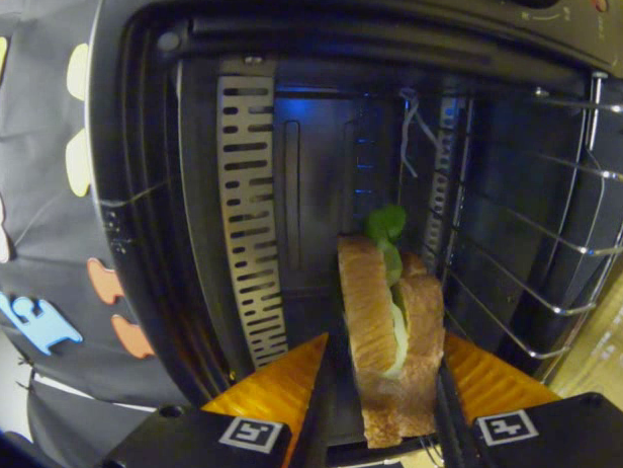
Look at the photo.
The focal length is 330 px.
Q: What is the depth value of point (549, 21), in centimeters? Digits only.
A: 5.4
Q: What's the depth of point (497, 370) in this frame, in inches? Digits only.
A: 3.6
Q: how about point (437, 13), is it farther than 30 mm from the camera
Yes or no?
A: yes
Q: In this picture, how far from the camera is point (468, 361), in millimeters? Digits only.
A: 102
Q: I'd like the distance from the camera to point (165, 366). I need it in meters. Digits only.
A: 0.111
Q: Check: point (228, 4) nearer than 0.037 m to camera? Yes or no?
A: no
